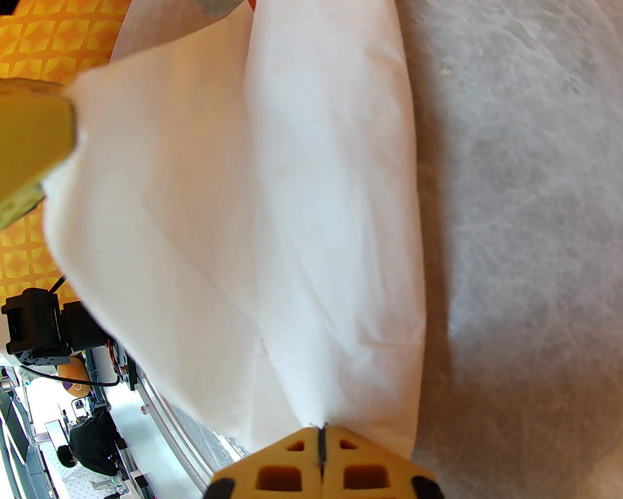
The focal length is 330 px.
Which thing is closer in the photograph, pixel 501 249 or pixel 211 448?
pixel 501 249

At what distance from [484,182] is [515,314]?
3.0 cm

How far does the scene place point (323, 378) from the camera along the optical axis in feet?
0.305

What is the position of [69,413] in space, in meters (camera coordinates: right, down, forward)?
(-2.539, 1.471, 2.308)

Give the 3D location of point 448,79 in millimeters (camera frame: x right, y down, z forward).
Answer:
(32, -46, 64)

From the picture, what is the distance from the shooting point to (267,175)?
0.099 metres

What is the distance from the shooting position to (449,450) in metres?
0.076

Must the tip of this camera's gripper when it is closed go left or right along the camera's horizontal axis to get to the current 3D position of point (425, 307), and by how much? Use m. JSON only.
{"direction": "right", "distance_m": 0.025}

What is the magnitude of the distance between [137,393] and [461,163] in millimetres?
389

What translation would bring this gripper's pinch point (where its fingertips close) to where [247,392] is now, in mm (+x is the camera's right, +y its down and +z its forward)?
(-31, 2, 39)

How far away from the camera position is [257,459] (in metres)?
0.069

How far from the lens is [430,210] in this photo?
7.4cm

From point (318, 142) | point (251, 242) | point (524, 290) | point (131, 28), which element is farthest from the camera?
point (131, 28)

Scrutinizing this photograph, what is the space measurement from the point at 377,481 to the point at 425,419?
0.023 m

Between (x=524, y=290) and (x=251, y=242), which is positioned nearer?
(x=524, y=290)

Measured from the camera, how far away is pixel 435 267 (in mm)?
75

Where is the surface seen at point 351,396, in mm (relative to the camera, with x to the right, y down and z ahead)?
(10, 35, 86)

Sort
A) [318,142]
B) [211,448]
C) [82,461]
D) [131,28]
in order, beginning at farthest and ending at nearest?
1. [82,461]
2. [131,28]
3. [211,448]
4. [318,142]

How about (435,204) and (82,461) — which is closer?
(435,204)

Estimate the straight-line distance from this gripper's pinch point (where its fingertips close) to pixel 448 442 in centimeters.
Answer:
3.7

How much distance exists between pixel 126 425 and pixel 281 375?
0.554 metres

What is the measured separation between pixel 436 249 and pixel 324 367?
46 mm

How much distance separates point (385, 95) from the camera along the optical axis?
0.071 metres

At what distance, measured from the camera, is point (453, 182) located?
69 millimetres

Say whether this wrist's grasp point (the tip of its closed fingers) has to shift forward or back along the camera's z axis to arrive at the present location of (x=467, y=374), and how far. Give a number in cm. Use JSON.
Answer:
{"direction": "back", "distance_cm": 1.8}

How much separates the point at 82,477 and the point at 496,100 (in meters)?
3.034

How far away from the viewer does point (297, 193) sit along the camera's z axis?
0.302 feet
